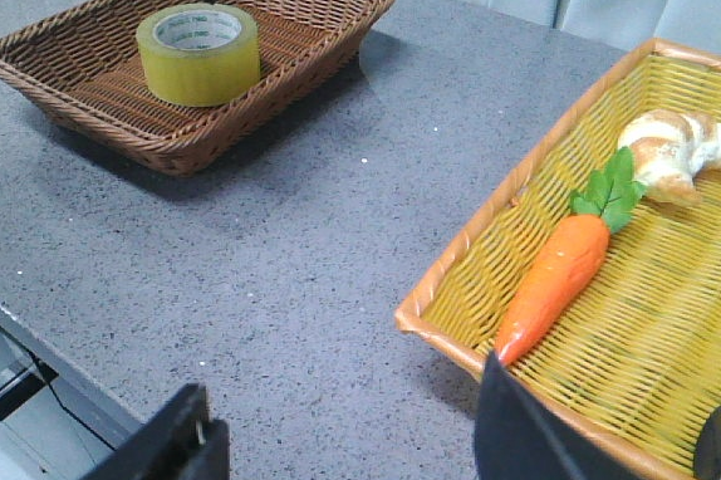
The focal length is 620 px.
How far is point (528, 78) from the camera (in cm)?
64.7
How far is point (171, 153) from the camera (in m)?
0.467
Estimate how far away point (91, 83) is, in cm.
61.1
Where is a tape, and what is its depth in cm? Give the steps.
Position in the image: (201, 68)
Opposite edges: (140, 59), (258, 50)
Size in the image = √((258 − 140)² + (59 − 50)²) = 118 px
Physical size ≈ 10.7 cm
Distance from the camera = focal length × physical size ÷ size in the image = 620 × 10.7 ÷ 118 = 56.2 cm
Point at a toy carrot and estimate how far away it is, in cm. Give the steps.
Position in the image: (569, 259)
Opposite edges: (545, 243), (594, 273)
Size in the image = √((594 − 545)² + (273 − 243)²) = 57 px
Physical size ≈ 3.7 cm
Distance from the camera = focal length × physical size ÷ size in the image = 620 × 3.7 ÷ 57 = 40.2 cm
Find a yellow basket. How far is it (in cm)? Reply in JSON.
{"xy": [638, 360], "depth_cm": 39.2}
